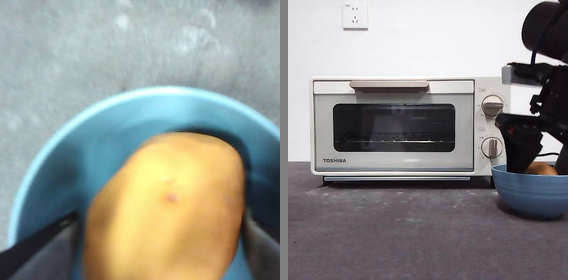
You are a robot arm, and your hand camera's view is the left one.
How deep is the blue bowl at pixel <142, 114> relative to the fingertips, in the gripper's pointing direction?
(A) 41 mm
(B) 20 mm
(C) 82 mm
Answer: B
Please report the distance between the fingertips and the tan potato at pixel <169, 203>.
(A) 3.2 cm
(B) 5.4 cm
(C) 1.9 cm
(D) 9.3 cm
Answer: A
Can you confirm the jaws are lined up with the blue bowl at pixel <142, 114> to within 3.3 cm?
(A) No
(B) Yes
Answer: A
